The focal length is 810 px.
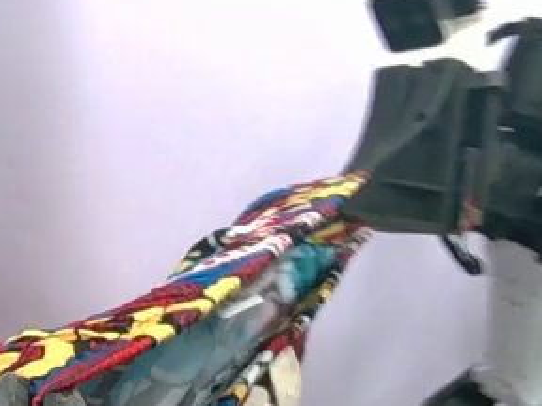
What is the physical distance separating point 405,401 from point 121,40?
53.0 centimetres

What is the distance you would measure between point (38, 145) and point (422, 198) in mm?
651

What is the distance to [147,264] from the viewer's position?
1.011m

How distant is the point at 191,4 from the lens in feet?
3.116

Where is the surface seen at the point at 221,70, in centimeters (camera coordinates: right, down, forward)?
(-6.1, -14.8, 95.1)

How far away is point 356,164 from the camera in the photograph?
0.476m

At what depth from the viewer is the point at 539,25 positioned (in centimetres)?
56.7

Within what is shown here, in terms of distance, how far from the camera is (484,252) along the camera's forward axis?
2.201 ft

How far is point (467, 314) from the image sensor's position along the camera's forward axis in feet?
3.031

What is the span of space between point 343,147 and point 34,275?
1.428 ft

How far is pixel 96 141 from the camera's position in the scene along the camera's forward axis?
1.004 metres

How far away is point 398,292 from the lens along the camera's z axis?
93.9 cm

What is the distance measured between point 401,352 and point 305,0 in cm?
39.6

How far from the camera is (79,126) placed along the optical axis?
3.303 feet

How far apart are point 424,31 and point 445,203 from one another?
0.109 m

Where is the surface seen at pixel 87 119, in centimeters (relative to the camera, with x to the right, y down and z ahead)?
(-22.7, -10.5, 100.2)

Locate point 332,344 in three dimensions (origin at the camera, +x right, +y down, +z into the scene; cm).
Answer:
(6.6, 16.5, 96.8)
